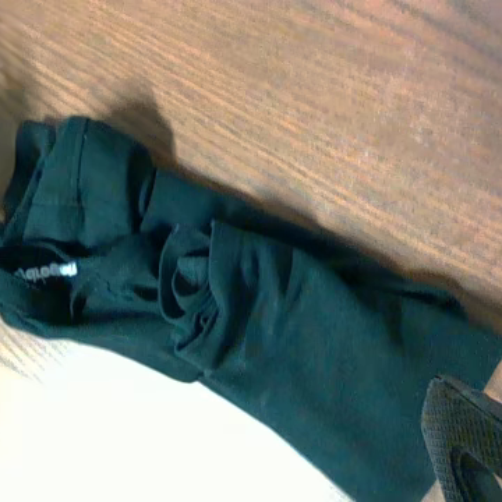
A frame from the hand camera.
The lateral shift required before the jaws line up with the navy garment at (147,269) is 1.4 inches to the left.
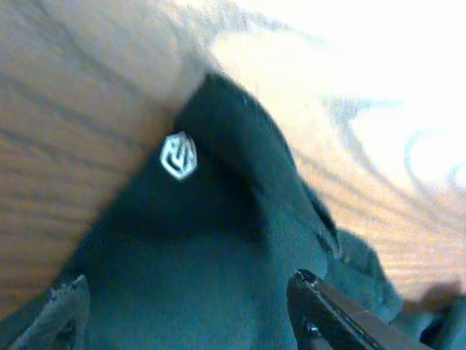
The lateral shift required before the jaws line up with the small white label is 0.1 inches to the left.
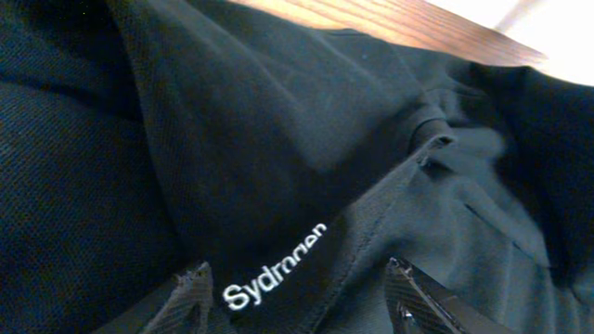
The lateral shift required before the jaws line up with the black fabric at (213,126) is 1.4 inches to the left.
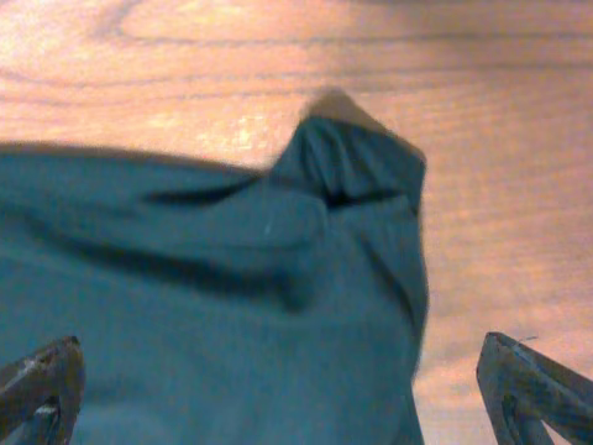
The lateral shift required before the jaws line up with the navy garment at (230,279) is 1.2 inches to the left.
